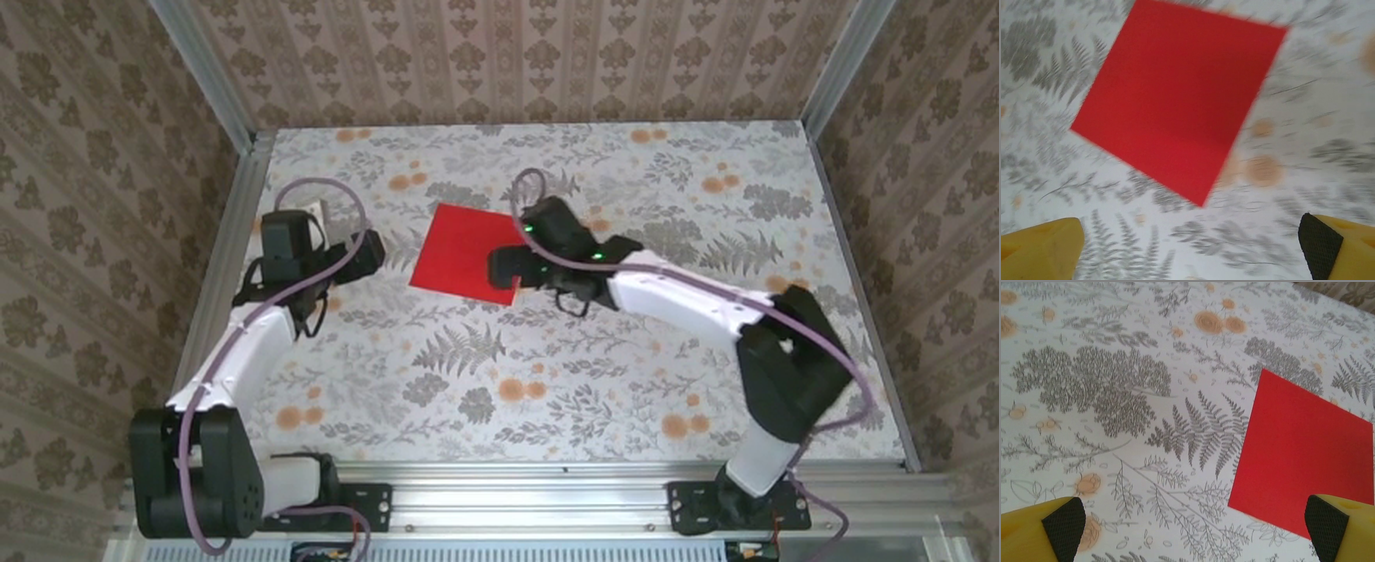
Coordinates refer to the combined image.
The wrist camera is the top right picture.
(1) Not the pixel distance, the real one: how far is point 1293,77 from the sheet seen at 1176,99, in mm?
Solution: 114
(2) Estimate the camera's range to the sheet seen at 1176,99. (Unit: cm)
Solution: 23.9
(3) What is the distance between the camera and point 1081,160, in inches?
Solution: 10.3
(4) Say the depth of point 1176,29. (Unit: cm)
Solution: 25.5
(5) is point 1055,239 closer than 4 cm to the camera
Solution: no
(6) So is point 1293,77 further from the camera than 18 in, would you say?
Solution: no
